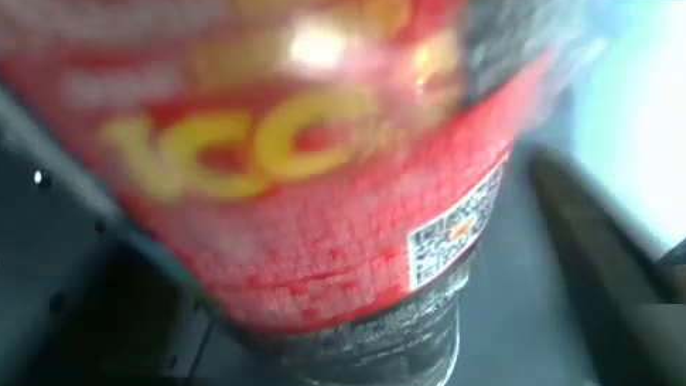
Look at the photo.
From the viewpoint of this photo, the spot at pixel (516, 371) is 19 cm away.
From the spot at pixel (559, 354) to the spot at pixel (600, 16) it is 23 cm.
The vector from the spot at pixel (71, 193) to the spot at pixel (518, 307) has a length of 17 cm.
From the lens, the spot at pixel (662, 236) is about 21 cm away.
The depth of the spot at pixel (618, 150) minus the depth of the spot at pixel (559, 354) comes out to 5 cm.
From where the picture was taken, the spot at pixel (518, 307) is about 20 cm away.
